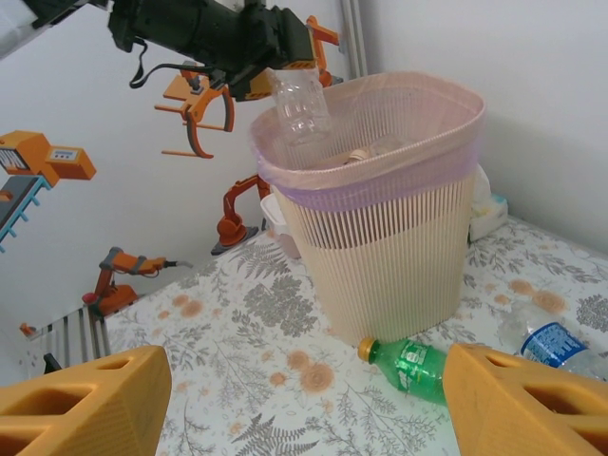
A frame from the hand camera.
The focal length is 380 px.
> If the blue-labelled bottle near x=546, y=337 is dragged toward the green bottle near x=408, y=366, which side of the blue-labelled bottle near x=546, y=337 trails, right or left?
right
> If this photo were rotated 90 degrees counterclockwise, would the blue-labelled bottle near x=546, y=337 be above or below the green bottle near x=408, y=366?
above
